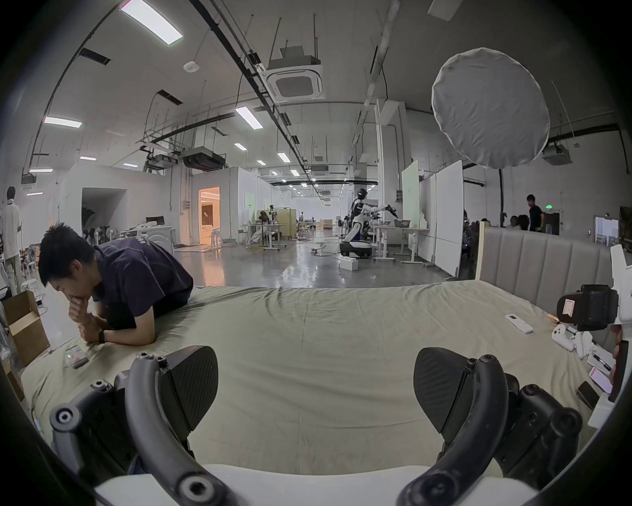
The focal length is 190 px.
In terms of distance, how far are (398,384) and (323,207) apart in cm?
712.1

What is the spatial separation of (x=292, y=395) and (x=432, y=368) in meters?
0.358

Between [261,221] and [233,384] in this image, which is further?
[261,221]

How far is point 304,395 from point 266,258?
431.9cm

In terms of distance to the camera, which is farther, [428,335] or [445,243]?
[445,243]

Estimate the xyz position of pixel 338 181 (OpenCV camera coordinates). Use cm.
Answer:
(84.6, -274.7, 710.4)

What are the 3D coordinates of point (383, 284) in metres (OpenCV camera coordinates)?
(0.902, 0.425, 2.462)

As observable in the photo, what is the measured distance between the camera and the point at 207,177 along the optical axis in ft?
20.890

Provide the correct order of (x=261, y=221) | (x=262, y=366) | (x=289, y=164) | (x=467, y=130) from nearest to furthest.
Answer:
(x=262, y=366)
(x=467, y=130)
(x=261, y=221)
(x=289, y=164)

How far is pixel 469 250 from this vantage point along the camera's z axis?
3.868m

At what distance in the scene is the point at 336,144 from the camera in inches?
277.63

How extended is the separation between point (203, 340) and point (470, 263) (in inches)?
201.92

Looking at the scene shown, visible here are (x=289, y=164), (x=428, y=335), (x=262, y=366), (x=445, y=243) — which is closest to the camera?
(x=262, y=366)

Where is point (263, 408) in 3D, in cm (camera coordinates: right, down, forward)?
(-10.3, 30.1, 28.6)

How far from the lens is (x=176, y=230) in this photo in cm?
594.7

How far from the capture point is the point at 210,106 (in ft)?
13.545

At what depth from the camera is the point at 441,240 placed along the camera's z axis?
2884 mm

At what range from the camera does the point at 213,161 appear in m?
5.911

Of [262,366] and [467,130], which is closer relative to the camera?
[262,366]

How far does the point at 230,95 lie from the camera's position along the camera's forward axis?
380.8 centimetres

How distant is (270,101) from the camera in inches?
147.04

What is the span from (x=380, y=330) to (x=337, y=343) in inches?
6.36

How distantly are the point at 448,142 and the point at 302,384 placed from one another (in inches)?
354.34
